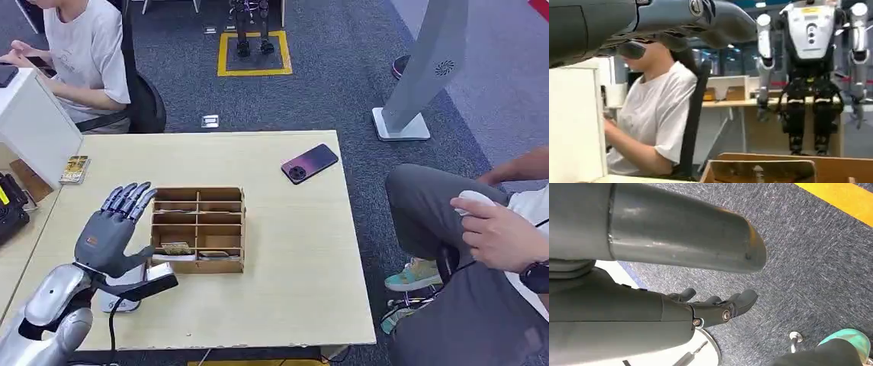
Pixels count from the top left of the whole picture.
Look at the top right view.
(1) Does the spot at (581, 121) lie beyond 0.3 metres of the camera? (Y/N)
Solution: Y
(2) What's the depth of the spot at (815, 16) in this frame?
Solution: Looking through the camera, the spot at (815, 16) is about 1.969 metres away.
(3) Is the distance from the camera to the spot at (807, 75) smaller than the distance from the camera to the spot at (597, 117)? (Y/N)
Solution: N
